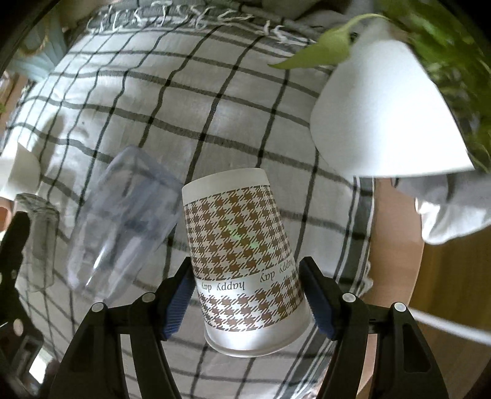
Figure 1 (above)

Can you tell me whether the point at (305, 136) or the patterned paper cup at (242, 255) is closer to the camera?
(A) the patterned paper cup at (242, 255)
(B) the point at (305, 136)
A
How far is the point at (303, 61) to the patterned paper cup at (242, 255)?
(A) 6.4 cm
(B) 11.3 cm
B
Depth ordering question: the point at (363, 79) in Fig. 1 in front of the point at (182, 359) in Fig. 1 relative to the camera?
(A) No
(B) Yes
B
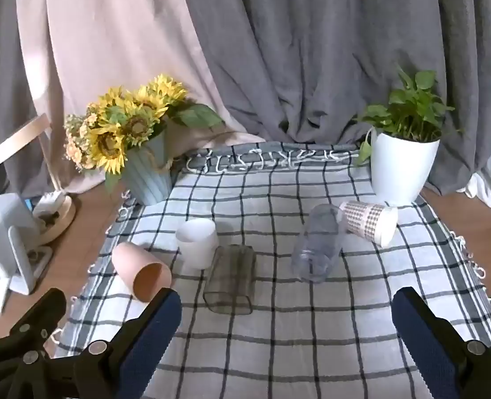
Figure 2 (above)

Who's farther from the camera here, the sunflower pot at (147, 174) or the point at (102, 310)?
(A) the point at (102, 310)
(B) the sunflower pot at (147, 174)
B
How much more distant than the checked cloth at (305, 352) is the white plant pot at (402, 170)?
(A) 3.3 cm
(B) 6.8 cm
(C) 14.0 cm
C
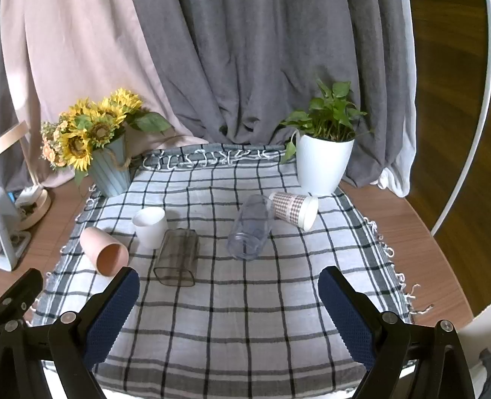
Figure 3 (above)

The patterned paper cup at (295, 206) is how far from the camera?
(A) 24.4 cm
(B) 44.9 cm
B
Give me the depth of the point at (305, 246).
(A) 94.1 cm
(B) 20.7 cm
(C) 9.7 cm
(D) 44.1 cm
D
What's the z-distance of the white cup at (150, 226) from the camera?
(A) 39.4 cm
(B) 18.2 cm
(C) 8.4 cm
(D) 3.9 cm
A
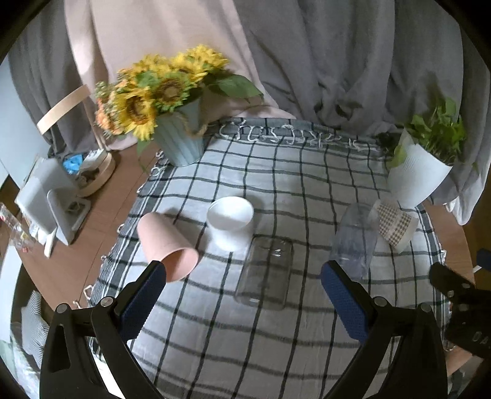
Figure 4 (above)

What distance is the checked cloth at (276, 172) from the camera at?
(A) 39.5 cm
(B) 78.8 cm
A
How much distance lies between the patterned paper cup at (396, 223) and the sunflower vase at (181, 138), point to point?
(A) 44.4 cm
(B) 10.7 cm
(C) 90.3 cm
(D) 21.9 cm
A
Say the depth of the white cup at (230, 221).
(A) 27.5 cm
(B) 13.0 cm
A
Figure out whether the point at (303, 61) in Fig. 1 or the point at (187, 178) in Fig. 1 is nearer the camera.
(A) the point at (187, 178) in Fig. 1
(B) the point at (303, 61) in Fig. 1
B
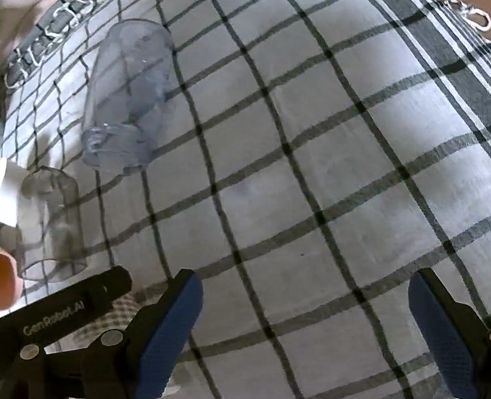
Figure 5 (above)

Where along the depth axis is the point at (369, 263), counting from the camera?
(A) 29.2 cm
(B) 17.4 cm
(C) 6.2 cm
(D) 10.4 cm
B
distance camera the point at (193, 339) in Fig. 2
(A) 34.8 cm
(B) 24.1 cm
A
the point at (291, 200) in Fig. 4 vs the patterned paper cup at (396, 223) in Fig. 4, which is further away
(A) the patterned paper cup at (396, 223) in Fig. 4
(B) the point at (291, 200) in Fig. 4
B
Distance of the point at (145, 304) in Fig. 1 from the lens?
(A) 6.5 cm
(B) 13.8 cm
A
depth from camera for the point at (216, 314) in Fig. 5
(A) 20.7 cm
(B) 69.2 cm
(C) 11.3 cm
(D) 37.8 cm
A
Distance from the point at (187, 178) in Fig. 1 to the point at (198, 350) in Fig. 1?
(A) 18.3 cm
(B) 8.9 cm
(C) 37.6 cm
A
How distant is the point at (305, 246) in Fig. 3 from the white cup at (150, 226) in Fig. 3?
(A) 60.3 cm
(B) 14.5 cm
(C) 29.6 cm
C
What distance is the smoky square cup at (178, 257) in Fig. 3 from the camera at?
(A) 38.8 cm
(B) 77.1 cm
A
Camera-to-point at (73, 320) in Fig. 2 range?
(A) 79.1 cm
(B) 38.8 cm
B
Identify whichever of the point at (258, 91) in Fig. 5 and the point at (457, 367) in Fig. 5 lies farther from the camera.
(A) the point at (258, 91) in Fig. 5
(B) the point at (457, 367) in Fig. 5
A
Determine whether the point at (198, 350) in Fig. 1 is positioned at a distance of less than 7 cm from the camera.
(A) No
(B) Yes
A
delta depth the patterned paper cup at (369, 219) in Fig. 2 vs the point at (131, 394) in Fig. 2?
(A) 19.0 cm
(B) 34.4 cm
B
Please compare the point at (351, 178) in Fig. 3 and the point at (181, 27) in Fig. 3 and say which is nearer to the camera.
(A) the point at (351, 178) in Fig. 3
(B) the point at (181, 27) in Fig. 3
B
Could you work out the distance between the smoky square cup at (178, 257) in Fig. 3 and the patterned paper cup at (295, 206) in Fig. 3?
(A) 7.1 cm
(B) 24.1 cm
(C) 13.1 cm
B
